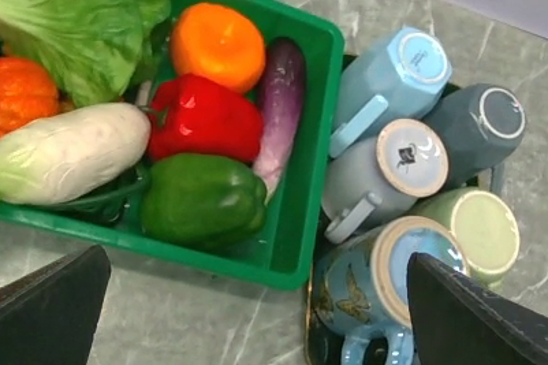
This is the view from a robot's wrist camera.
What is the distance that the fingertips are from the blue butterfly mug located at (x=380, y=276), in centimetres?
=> 23.7 centimetres.
